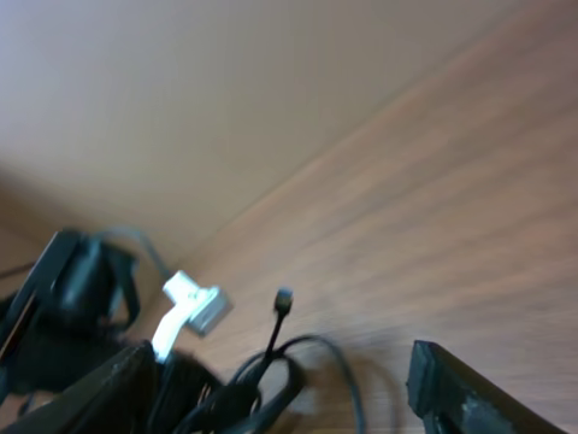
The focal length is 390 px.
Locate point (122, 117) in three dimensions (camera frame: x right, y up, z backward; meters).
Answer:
(-0.320, 0.190, -0.746)

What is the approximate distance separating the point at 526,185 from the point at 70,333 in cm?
37.1

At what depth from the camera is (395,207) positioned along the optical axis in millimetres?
417

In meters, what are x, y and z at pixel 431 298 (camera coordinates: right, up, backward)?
(0.111, -0.063, -0.304)

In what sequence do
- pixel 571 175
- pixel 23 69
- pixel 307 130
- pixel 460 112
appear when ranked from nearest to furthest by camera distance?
1. pixel 571 175
2. pixel 460 112
3. pixel 307 130
4. pixel 23 69

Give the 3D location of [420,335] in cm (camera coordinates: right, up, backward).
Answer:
(9.8, -8.8, -28.9)

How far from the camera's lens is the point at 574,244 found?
239 mm

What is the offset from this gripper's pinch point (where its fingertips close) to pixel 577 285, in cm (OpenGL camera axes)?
(16.7, -0.5, -12.9)

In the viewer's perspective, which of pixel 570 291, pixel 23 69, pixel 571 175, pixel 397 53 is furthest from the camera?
pixel 23 69

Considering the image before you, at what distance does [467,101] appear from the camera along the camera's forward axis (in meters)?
0.428

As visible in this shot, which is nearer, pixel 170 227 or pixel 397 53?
pixel 397 53

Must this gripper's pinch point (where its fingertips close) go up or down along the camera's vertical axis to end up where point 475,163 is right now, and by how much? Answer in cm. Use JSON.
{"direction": "up", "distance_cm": 8.4}

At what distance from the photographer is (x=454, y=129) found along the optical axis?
417mm

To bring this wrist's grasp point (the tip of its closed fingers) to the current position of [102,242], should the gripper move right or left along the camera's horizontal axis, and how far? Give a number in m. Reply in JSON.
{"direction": "left", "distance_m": 0.152}

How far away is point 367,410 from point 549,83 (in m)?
0.318

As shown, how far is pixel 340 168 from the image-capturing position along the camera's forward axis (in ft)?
1.938

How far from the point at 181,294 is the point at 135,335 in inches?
26.69

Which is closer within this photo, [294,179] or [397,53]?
[397,53]

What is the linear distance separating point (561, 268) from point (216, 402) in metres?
0.282

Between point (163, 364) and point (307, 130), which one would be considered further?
point (307, 130)

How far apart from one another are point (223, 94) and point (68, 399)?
2.112 feet

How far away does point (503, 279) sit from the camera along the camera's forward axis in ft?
0.865

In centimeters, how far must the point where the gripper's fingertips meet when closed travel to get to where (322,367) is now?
28.0

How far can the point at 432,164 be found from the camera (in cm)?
41.0

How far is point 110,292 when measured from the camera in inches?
12.42

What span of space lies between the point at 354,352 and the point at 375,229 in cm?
13.9

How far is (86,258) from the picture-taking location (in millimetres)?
312
